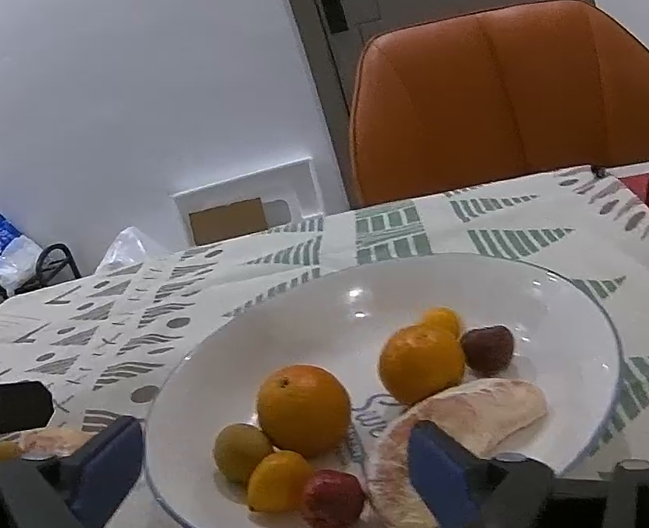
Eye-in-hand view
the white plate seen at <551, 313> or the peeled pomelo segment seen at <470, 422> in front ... The peeled pomelo segment
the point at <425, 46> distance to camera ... 752 mm
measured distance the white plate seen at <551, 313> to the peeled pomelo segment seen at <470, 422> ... 72 mm
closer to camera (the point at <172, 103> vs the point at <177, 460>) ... The point at <177, 460>
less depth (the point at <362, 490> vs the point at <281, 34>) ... The point at <362, 490>
